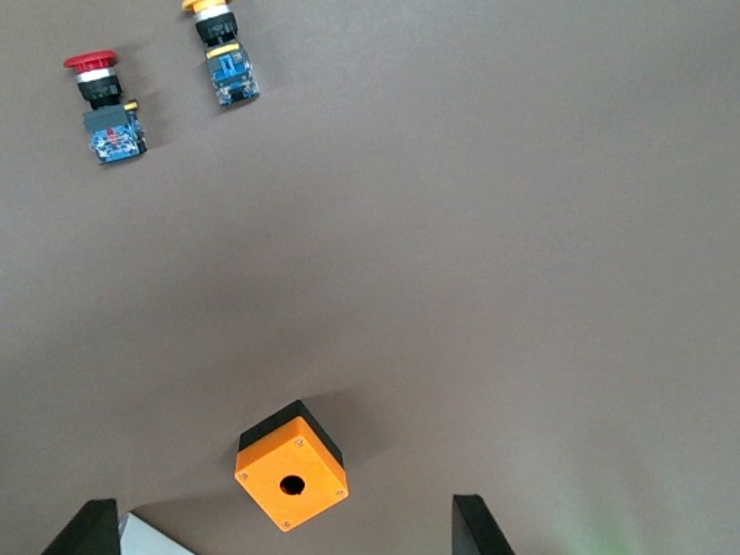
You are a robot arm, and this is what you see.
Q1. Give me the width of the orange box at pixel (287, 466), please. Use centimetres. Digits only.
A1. 8.9

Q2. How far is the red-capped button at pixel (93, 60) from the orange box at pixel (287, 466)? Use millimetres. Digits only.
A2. 354

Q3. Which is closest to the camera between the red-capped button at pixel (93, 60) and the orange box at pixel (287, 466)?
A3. red-capped button

